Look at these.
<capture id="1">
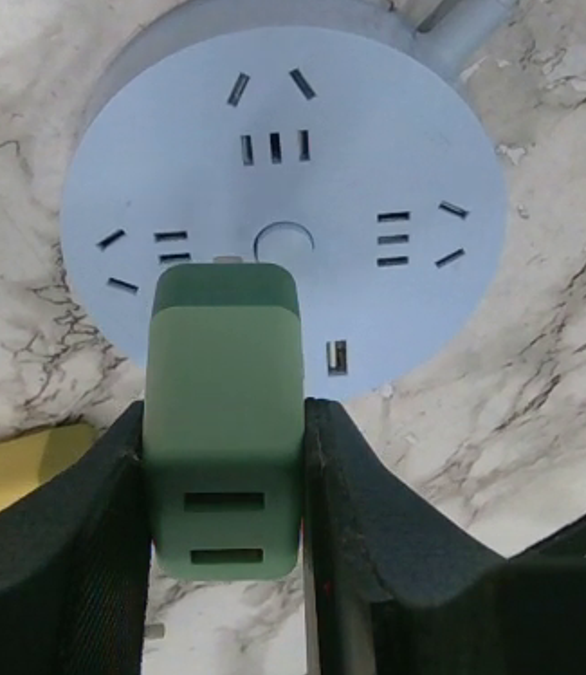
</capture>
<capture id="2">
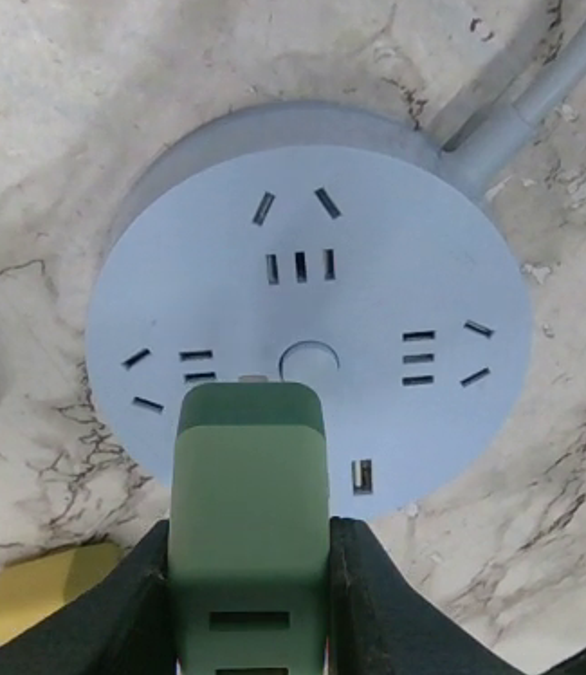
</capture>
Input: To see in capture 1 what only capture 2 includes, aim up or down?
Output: up
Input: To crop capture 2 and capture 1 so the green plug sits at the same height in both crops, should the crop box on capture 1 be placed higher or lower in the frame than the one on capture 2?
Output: higher
